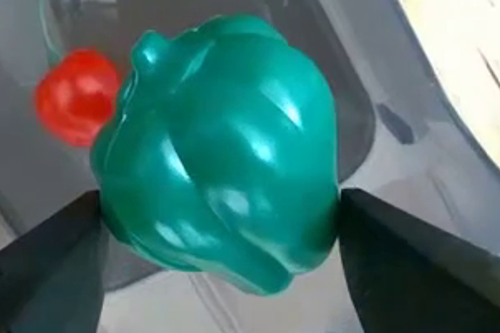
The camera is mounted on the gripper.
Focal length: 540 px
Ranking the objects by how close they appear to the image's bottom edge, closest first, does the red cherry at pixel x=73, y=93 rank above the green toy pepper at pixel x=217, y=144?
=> No.
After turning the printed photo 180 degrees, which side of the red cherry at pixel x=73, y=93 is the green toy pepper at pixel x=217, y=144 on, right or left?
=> Left.
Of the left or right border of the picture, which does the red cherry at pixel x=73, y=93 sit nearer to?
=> Left.
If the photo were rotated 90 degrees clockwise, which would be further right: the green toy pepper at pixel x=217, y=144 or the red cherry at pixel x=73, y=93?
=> The red cherry.
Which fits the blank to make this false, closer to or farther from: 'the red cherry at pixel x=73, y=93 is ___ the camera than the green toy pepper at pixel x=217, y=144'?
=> Closer to.
